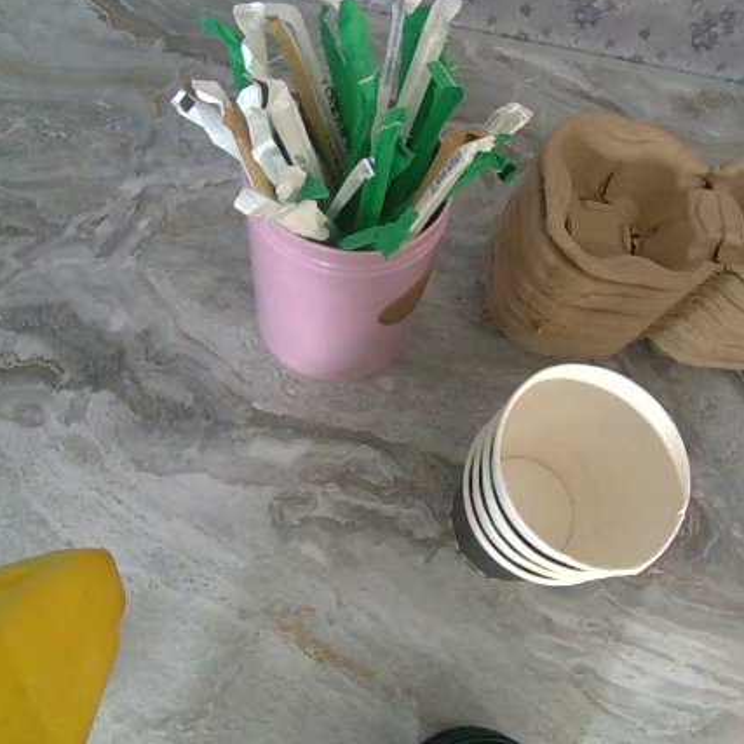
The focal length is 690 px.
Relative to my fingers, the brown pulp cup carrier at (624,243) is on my right.
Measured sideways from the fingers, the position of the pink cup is 6.5 cm to the left.
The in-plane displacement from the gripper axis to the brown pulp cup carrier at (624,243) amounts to 10.1 cm to the right and 6.1 cm down.
